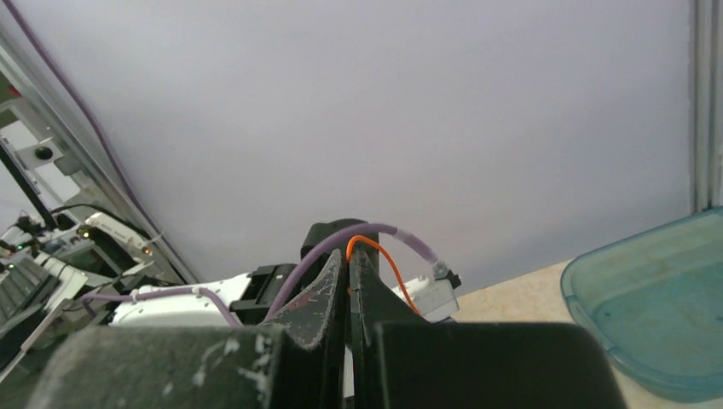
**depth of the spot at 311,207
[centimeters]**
71.7

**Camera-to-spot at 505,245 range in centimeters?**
76.5

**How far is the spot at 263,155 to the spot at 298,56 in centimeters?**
18.4

